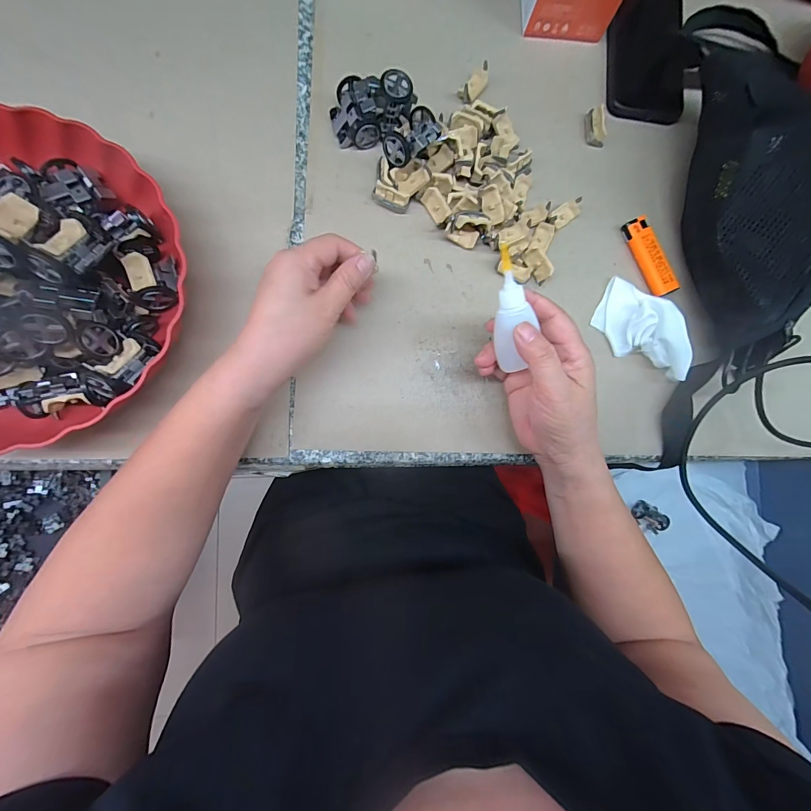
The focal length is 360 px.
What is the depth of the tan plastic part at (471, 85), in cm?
34.8
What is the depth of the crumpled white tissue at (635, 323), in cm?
33.4
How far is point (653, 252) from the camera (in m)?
0.345
